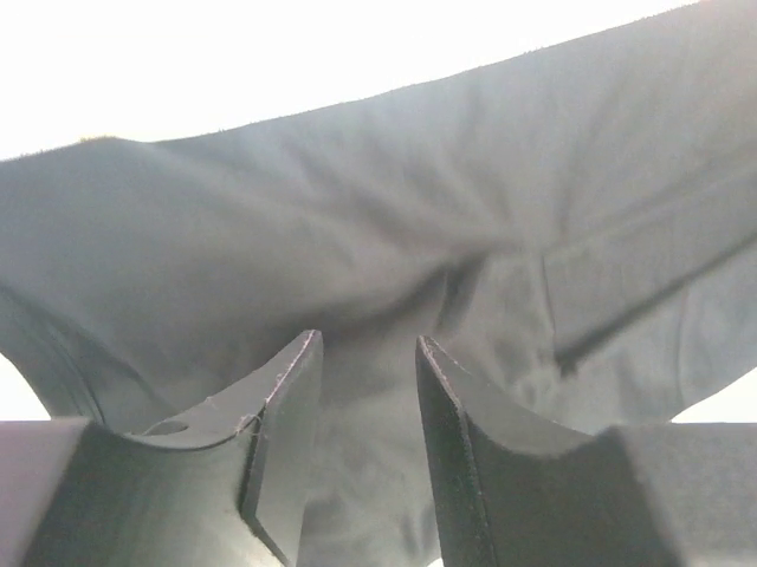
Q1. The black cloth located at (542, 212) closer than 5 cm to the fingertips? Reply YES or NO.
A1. NO

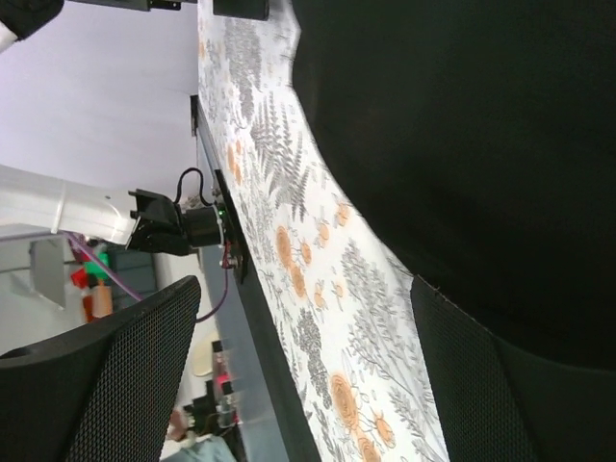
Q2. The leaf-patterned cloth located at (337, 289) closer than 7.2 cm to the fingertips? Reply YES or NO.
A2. NO

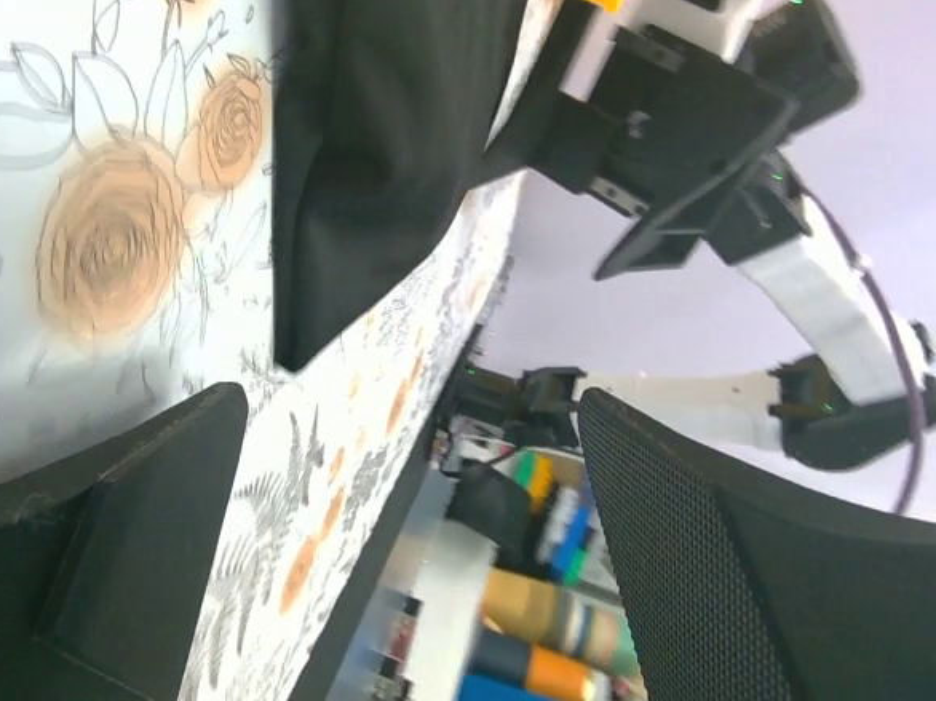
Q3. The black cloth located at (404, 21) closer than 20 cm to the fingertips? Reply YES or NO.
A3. YES

